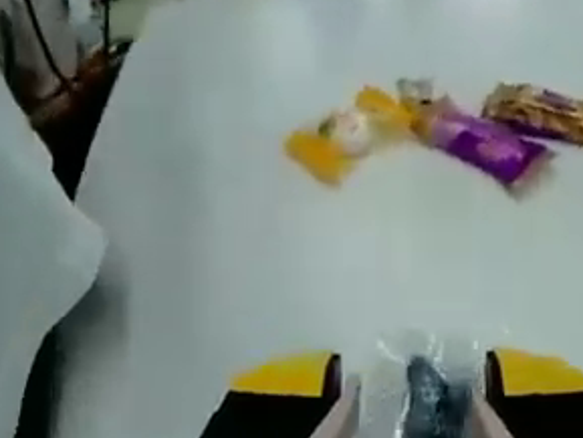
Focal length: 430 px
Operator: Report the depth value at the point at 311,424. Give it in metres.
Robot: Roughly 0.077m.
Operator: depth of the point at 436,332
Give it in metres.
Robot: Looks like 0.165m.
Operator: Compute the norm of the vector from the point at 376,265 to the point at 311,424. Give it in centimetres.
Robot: Just about 12.5cm.
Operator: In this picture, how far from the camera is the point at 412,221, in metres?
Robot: 0.208m or so.
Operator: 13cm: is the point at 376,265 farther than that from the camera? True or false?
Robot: true
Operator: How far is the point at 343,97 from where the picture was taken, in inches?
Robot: Approximately 11.9in.
